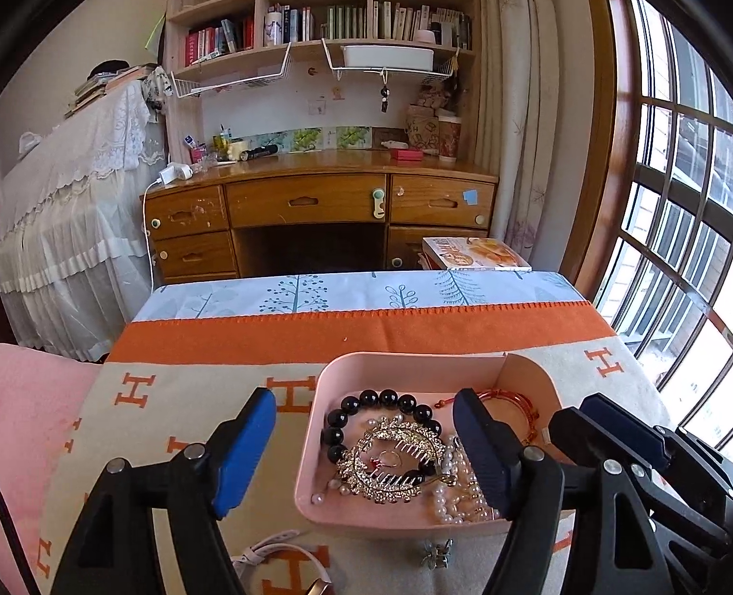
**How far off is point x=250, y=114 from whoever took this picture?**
Roughly 109.0 centimeters.

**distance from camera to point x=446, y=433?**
Roughly 20.4 centimeters.

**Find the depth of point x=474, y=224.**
Roughly 88.9 centimeters.

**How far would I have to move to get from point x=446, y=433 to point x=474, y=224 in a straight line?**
Roughly 81.6 centimeters.

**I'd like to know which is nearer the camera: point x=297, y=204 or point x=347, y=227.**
Point x=297, y=204.

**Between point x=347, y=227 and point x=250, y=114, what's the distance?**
Roughly 76.7 centimeters.

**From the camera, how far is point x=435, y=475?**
Roughly 17.2 centimeters.

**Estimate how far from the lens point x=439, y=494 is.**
Roughly 16.1 centimeters.

